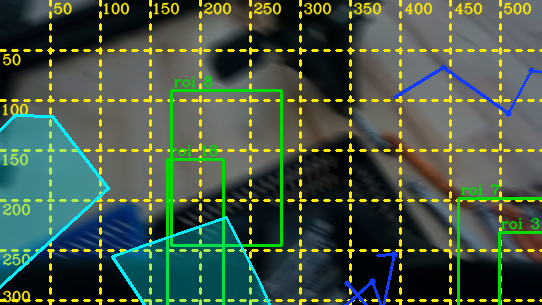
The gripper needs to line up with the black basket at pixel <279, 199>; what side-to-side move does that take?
0.6 cm left
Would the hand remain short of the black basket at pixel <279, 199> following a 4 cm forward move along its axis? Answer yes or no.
yes
